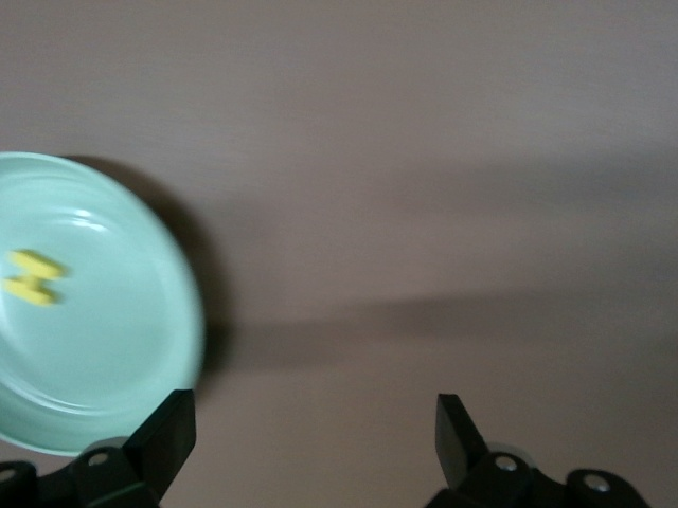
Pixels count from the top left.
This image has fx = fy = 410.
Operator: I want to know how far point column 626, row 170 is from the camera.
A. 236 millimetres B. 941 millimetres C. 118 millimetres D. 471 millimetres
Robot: A
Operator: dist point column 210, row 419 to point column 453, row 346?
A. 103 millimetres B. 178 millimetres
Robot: B
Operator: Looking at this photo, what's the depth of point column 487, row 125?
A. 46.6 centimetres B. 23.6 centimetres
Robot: B
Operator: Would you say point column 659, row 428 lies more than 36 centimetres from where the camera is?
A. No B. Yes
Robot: A
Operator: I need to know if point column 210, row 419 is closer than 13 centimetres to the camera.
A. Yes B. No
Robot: B
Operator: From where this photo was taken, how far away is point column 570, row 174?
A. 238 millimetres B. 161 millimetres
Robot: A
